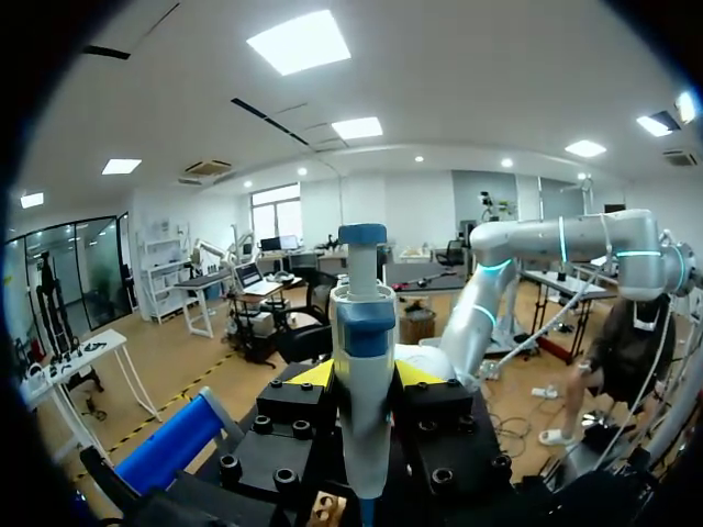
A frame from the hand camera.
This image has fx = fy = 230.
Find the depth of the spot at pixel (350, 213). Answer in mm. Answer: 5312 mm
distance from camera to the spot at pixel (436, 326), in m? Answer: 2.777 m
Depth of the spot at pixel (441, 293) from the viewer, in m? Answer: 1.779 m
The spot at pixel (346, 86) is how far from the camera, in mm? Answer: 1653 mm
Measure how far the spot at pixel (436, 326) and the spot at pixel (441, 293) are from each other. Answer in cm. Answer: 115.7 cm
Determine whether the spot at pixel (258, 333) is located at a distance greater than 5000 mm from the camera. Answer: No
